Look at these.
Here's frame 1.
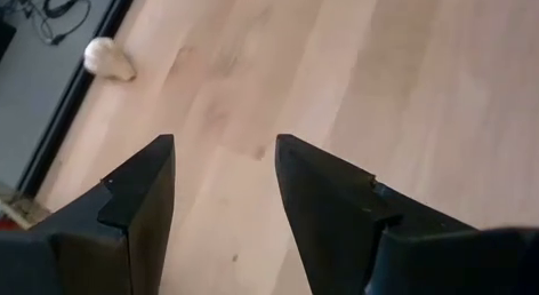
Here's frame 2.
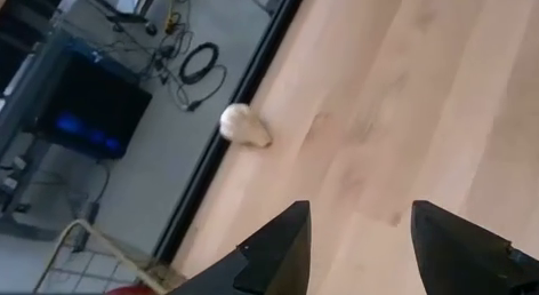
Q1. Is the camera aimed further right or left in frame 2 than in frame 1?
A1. left

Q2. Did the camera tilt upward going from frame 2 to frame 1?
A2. no

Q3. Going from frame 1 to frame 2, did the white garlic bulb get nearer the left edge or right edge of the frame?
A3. right edge

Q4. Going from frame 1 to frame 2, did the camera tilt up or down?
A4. up

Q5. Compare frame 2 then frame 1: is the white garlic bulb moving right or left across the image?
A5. left

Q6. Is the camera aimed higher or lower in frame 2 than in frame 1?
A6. higher

